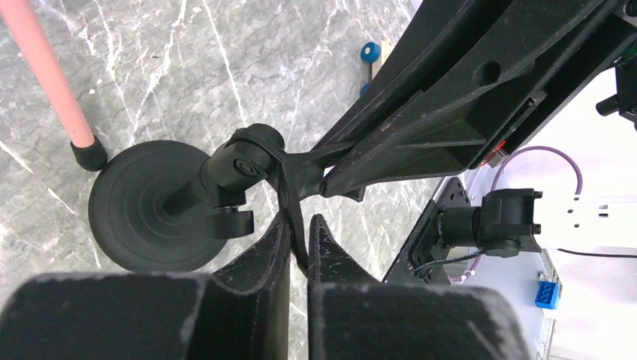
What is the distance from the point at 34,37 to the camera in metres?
0.164

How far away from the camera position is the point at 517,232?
405 mm

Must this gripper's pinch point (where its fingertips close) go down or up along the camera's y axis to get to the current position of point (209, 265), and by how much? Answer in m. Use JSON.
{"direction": "down", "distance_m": 0.059}

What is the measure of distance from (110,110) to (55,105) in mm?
69

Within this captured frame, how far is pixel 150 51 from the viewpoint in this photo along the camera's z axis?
0.942ft

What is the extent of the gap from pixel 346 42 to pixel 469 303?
0.471 meters

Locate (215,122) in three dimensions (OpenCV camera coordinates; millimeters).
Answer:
(-100, -58, 317)

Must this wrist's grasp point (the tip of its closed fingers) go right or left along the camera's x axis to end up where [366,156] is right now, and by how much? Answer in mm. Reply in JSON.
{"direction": "right", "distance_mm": 27}

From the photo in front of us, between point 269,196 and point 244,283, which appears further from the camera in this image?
point 269,196

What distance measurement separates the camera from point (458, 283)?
545 mm

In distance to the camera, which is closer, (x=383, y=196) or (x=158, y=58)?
(x=158, y=58)

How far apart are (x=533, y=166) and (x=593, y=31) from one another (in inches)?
26.64

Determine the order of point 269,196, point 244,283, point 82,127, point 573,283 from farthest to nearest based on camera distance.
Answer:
1. point 573,283
2. point 269,196
3. point 82,127
4. point 244,283

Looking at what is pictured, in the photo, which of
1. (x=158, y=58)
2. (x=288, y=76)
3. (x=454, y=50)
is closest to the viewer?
(x=454, y=50)

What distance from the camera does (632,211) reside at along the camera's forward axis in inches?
13.53

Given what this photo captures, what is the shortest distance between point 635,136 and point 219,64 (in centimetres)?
67.8

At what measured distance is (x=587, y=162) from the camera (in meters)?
0.617

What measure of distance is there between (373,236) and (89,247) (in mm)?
316

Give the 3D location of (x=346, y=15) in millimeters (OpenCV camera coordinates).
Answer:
(41, -239, 461)

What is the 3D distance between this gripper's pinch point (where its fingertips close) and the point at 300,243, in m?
0.016

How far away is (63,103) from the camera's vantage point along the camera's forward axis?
194mm

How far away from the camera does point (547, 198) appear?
40.1 cm

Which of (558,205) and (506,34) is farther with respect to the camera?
(558,205)

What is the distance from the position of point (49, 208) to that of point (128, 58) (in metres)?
0.137

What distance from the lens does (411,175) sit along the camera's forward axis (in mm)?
159

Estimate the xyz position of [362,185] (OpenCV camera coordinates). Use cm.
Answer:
(2.1, 0.2, 15.3)

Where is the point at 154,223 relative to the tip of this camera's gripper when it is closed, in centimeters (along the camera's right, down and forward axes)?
(-12.6, 1.6, 11.1)
